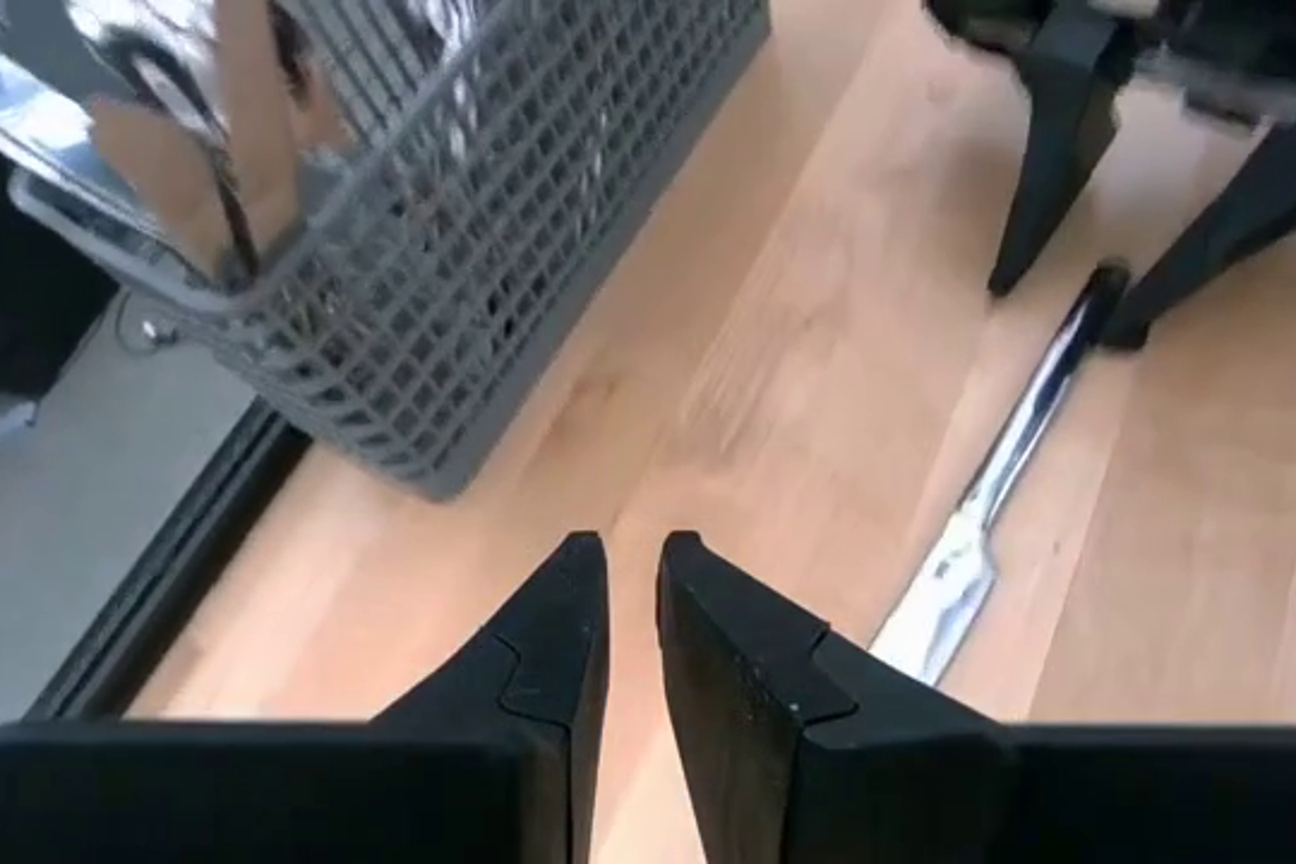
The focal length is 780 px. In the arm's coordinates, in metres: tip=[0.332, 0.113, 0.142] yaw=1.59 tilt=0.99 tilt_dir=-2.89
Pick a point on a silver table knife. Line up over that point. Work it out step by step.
Silver table knife: pixel (925, 632)
Spot straight below the gripper: (775, 779)
Error right in the image ~ 0.051 m
Error up in the image ~ 0.039 m
Image right, in the arm's axes = (cos(yaw), sin(yaw)) = (cos(1.59), sin(1.59)) = (-0.019, 1.000)
Image up, in the arm's axes = (-sin(yaw), cos(yaw)) = (-1.000, -0.019)
Move = error right * image right + error up * image up = 0.051 * (-0.019, 1.000) + 0.039 * (-1.000, -0.019) = (-0.040, 0.050) m
Target = tip + move = (0.332, 0.113) + (-0.040, 0.050) = (0.292, 0.163) m
Length of the move = sqrt((-0.040)**2 + 0.050**2) = 0.064 m
Lined up to begin with (within 0.02 m)? 0.064 >= 0.02, so no
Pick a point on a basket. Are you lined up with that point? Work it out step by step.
Basket: pixel (402, 320)
Spot straight below the gripper: (775, 779)
Error right in the image ~ -0.095 m
Error up in the image ~ 0.139 m
Image right, in the arm's axes = (cos(yaw), sin(yaw)) = (cos(1.59), sin(1.59)) = (-0.019, 1.000)
Image up, in the arm's axes = (-sin(yaw), cos(yaw)) = (-1.000, -0.019)
Move = error right * image right + error up * image up = -0.095 * (-0.019, 1.000) + 0.139 * (-1.000, -0.019) = (-0.137, -0.098) m
Target = tip + move = (0.332, 0.113) + (-0.137, -0.098) = (0.195, 0.015) m
Length of the move = sqrt((-0.137)**2 + (-0.098)**2) = 0.168 m
Lined up (within 0.02 m)? 0.168 >= 0.02, so no
